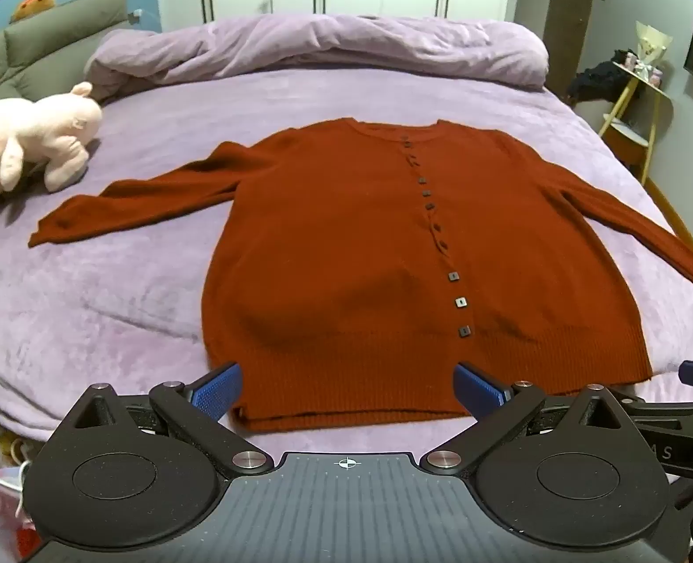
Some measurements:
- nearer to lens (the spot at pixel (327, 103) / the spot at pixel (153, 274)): The spot at pixel (153, 274).
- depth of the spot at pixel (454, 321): 283 mm.
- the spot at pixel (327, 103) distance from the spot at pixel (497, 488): 723 mm.
